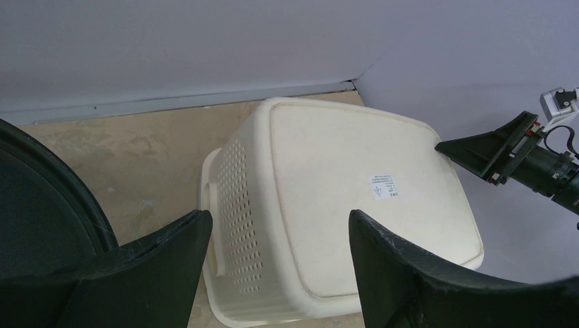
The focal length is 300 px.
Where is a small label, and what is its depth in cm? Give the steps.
Pixel: (384, 186)
Opposite edges: (381, 175), (385, 198)
Size in pixels = √((385 - 381)² + (198 - 175)²) = 23 px
Physical size ≈ 3.0 cm
Distance = focal length · physical size / size in pixels = 300 · 3.0 / 23 = 39.1 cm
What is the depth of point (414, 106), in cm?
69.2
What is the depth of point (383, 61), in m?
0.73
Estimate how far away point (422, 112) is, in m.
0.68
